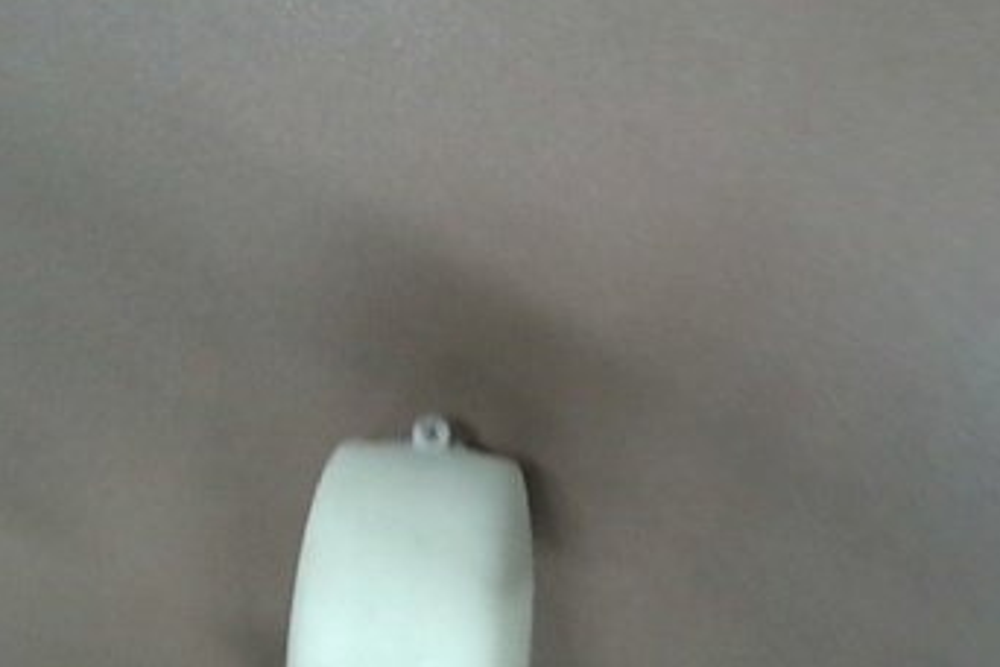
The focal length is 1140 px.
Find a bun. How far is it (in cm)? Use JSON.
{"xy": [410, 636], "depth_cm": 16.8}
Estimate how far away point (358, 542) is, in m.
0.17
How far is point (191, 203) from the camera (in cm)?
19.1
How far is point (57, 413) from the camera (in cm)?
19.8
